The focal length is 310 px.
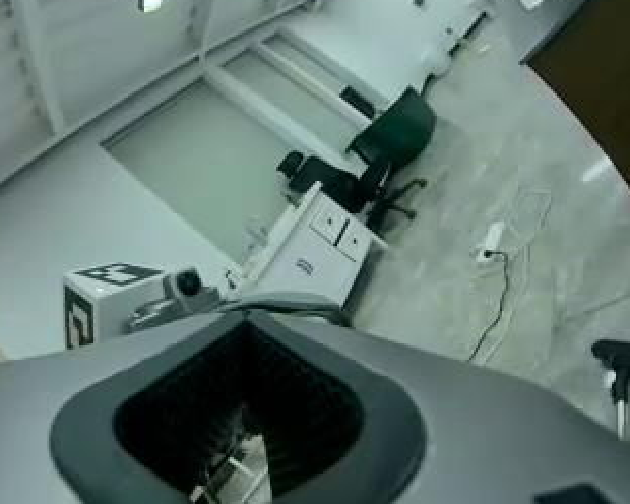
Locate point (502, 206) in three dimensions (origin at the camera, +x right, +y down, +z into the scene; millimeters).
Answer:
(1005, -194, 1582)

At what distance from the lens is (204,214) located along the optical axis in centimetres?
256.7

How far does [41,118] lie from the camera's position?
5.576 ft

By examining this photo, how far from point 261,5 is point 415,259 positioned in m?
3.967

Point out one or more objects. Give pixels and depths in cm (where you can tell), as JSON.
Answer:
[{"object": "white cable", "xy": [527, 242]}, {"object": "black chair", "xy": [399, 141], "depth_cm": 317.5}]

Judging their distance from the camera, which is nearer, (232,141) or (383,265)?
(383,265)

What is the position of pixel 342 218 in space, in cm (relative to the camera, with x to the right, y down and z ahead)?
(21.9, -25.8, 247.5)

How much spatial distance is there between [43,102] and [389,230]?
9.865 feet

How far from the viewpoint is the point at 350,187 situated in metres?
2.925

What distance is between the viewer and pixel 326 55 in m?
3.964

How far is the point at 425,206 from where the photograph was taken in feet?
7.930

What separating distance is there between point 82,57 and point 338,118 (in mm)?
3083

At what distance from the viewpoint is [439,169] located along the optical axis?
2597 mm

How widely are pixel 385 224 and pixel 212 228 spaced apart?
5.160 feet

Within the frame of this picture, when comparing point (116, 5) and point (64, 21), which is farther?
point (116, 5)

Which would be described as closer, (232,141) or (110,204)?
(110,204)

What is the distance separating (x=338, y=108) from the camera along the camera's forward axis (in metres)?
3.805

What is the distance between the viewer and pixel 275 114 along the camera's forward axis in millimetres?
3153
